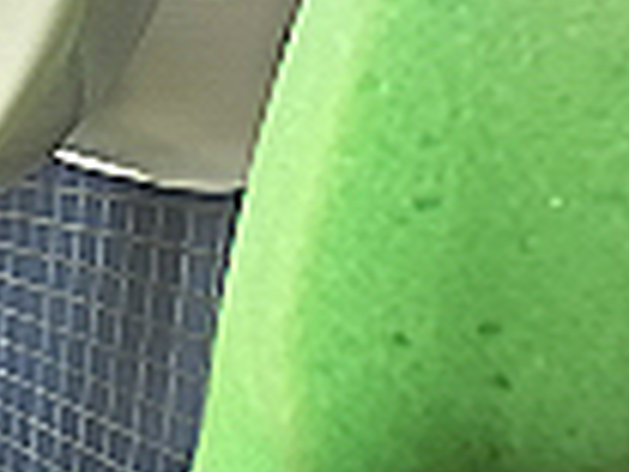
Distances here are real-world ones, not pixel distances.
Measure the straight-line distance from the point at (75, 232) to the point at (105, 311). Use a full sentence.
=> Taking depth into account, the point at (75, 232) and the point at (105, 311) are 125 millimetres apart.
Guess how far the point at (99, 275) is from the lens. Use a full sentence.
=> Measured from the camera, the point at (99, 275) is 701 millimetres away.
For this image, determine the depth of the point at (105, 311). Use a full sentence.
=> Relative to the camera, the point at (105, 311) sits at a depth of 695 millimetres.
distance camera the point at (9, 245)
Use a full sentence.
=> The z-distance from the camera to the point at (9, 245) is 791 millimetres.
